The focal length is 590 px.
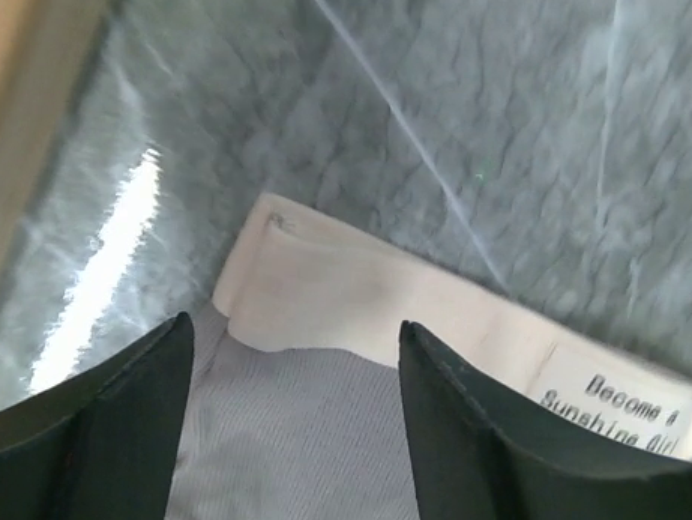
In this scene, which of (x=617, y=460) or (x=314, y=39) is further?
(x=314, y=39)

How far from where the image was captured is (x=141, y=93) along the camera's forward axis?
0.163 meters

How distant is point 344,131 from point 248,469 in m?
0.119

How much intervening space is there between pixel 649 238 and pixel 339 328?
0.107 meters

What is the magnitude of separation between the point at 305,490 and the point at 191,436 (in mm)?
46

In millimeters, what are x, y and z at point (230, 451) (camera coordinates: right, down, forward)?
(-40, 66, 199)

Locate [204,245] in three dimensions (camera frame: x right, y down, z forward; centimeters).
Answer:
(-4.3, -0.4, 17.8)

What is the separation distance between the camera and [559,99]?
0.180 metres

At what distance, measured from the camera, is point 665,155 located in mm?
191

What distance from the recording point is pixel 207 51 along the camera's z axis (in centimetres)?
16.2

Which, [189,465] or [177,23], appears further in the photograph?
[189,465]

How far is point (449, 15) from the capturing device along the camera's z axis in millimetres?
169

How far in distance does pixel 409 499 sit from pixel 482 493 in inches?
5.98

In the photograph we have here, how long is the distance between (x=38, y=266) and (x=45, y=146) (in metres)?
0.037

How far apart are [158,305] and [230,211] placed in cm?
3.8

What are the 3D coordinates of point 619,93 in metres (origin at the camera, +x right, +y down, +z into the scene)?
(0.083, -0.051, 0.183)

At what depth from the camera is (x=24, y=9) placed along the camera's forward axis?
110 mm

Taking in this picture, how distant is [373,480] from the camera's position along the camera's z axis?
0.210m

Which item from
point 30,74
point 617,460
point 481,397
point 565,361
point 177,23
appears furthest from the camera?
point 565,361

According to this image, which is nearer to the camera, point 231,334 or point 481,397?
point 481,397

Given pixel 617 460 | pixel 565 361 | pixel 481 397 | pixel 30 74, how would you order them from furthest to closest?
pixel 565 361 → pixel 30 74 → pixel 481 397 → pixel 617 460

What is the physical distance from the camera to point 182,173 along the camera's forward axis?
0.560 ft

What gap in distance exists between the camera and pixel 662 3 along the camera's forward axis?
177 millimetres
